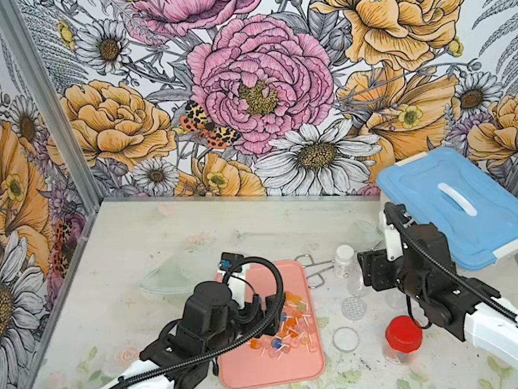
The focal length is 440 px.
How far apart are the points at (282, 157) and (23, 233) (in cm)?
63.8
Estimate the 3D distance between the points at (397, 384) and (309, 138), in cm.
62.9
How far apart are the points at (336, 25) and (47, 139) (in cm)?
71.8
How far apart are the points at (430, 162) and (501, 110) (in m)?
0.212
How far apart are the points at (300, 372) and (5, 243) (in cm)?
65.8
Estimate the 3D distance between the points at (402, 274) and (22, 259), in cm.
79.1
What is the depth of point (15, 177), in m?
0.918
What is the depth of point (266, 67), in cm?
99.1
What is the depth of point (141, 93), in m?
1.034
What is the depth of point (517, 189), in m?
1.228
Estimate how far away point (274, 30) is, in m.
0.925
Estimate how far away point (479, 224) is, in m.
0.951
